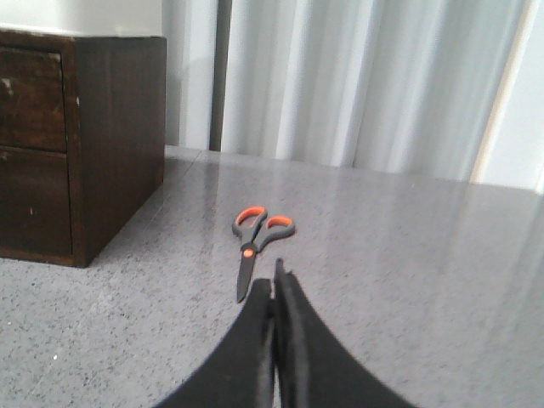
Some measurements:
Please report the distance between the lens and pixel 528,104. (Unit: millimeters) Answer in JSON.
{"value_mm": 761}

How far off is pixel 262,36 from whoever took this picture in millimeters? Answer in JSON.
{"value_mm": 756}

pixel 300,325 vs pixel 111,306, which is further away
Answer in JSON.
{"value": "pixel 111,306"}

Taking 260 mm as the threshold, is pixel 34,124 beyond it from the camera? Answer in JSON.
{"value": true}

